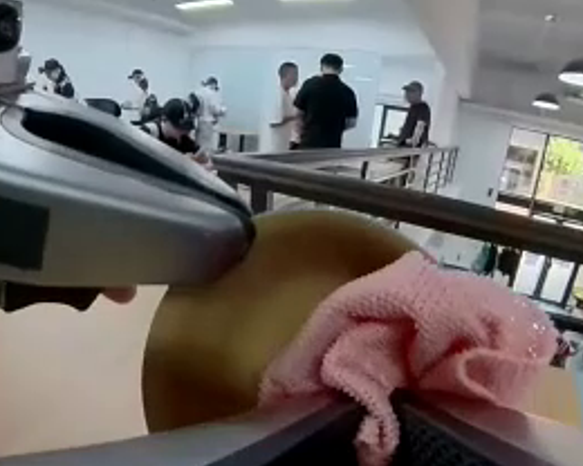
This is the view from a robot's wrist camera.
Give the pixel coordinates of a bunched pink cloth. (418, 332)
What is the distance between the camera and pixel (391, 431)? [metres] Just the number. 0.10
